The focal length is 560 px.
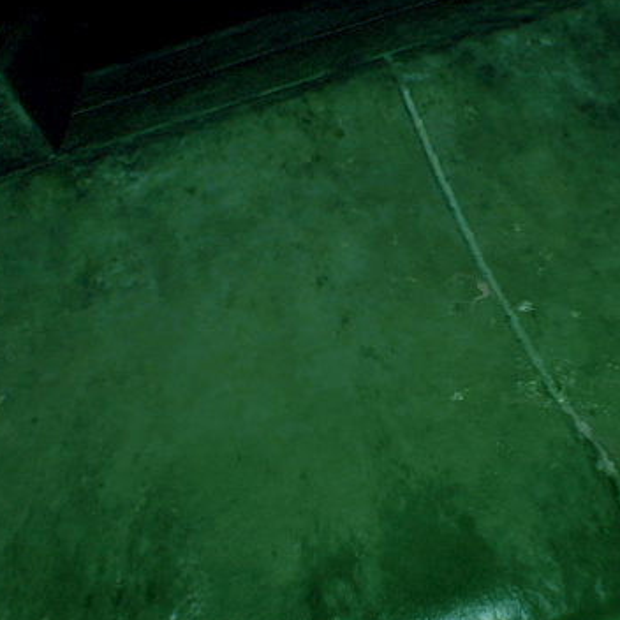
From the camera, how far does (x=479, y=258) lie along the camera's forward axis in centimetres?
127

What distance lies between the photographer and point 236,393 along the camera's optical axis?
1220 millimetres

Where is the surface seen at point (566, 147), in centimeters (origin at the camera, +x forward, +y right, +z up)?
(135, 64, 40)

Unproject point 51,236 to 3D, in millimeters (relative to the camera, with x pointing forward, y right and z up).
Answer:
(1500, -636, 180)

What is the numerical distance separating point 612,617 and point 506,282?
674 millimetres

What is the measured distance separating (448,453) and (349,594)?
0.30 metres

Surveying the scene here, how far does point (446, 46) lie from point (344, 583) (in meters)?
1.34

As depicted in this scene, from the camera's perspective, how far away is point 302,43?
1.82 metres

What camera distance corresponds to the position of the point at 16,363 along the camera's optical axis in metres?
1.39

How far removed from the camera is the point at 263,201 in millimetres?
1441

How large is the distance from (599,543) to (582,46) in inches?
49.0

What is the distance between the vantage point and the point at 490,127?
4.61ft

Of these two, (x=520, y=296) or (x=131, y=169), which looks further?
(x=131, y=169)

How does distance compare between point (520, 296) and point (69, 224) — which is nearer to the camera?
point (520, 296)

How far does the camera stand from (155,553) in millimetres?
1047

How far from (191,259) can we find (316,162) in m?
0.40

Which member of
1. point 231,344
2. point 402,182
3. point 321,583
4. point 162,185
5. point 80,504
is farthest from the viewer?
point 162,185

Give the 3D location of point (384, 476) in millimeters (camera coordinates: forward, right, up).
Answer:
(1019, 141, -307)

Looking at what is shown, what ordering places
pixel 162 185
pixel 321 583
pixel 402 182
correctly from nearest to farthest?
1. pixel 321 583
2. pixel 402 182
3. pixel 162 185

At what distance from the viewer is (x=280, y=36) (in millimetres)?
1923

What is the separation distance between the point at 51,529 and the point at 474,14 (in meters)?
1.68

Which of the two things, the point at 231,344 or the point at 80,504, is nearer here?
the point at 80,504

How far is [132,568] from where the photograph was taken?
1.04m
